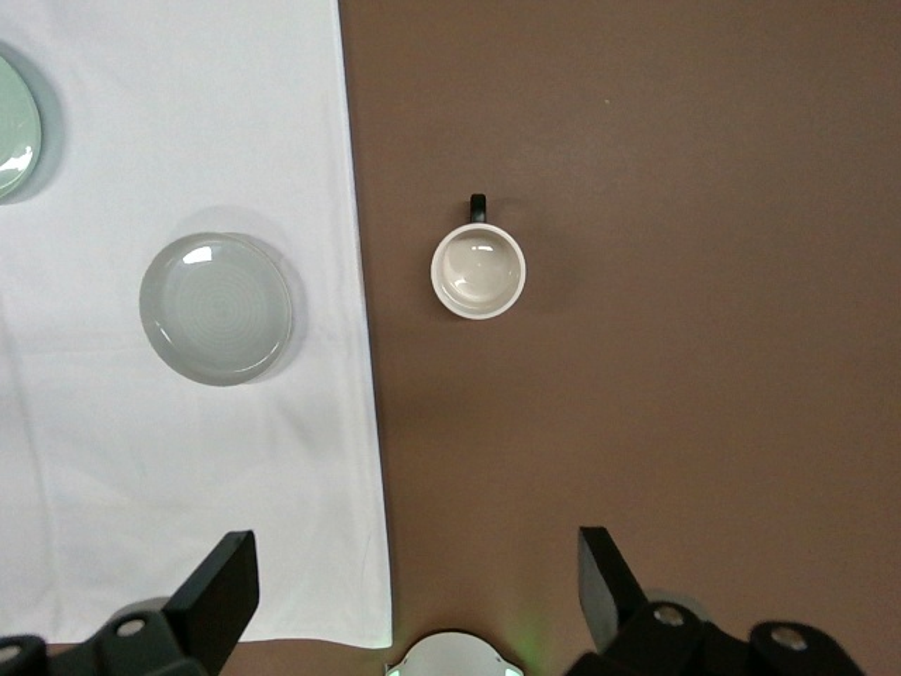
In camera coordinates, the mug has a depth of 62.5 cm.
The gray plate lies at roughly 64.9 cm from the camera.
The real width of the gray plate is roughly 18.6 cm.
